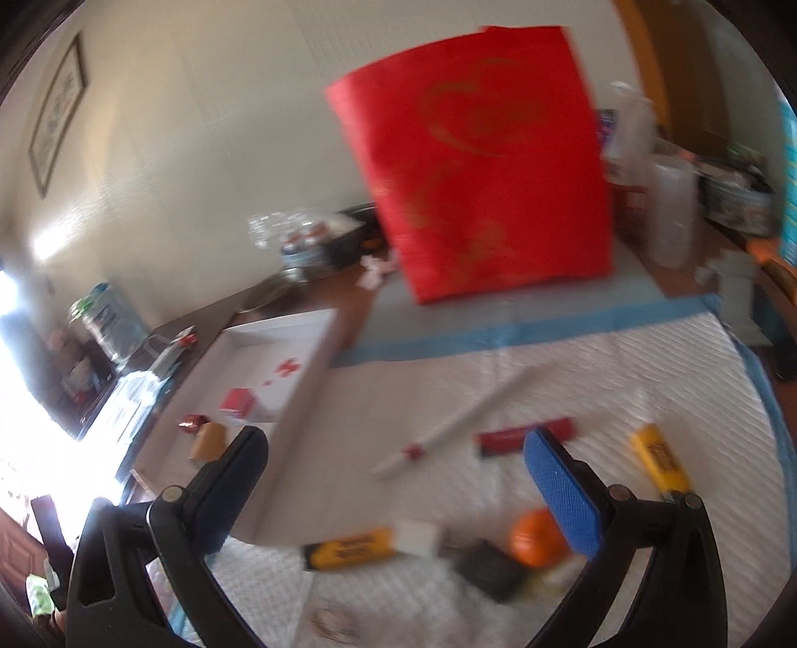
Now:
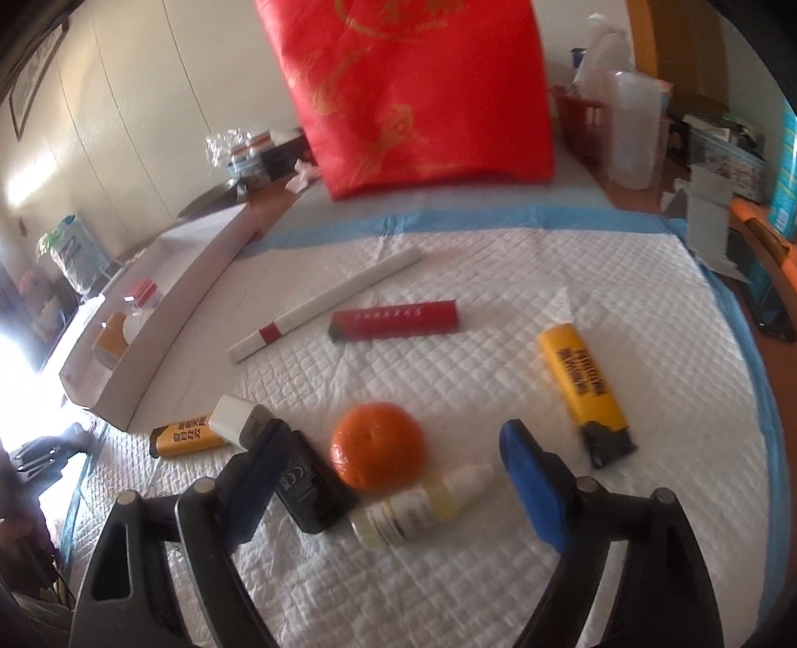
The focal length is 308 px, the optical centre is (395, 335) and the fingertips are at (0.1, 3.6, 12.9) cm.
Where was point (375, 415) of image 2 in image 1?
[550, 518]
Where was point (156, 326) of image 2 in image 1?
[277, 445]
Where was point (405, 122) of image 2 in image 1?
[492, 235]
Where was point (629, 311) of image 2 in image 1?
[687, 398]
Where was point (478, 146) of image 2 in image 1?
[556, 255]
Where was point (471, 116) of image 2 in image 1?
[550, 228]
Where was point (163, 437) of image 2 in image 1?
[321, 554]
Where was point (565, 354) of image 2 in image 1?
[652, 447]
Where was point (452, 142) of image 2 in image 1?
[534, 253]
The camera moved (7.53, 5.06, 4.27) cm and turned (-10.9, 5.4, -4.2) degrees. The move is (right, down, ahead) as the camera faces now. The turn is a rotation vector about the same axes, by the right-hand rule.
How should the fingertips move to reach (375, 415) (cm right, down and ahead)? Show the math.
Match in image 1: (550, 518)
Lens distortion: too large to triangulate
Depth by eye ≈ 12.0 cm
Right of the camera = (x − centre x) × depth / focal length = (375 − 395) × 12.0 / 308 = -0.8 cm
Down from the camera = (y − centre y) × depth / focal length = (415 − 335) × 12.0 / 308 = 3.1 cm
Offset = (right, down, depth) − fingertips = (-0.8, 3.1, 12.0) − (0.1, 3.6, 12.9) = (-0.9, -0.5, -0.9) cm
Between the fingers? yes
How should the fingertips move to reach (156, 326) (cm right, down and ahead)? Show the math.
Match in image 1: (277, 445)
Lens distortion: too large to triangulate
Depth by eye ≈ 21.9 cm
Right of the camera ≈ -21.9 cm
Down from the camera ≈ -0.8 cm
Offset = (right, down, depth) − fingertips = (-21.9, -0.8, 21.9) − (0.1, 3.6, 12.9) = (-22.0, -4.4, 9.0) cm
Between the fingers? no
